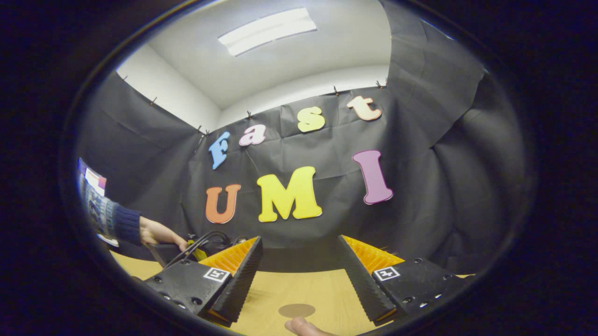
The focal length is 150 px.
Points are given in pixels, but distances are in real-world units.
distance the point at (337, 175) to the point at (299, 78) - 2.21 meters
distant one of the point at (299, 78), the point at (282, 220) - The point at (299, 78)
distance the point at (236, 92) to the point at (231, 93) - 0.10 meters
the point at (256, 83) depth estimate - 1.99 meters
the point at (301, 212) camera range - 0.71 meters
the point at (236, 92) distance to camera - 2.08 meters
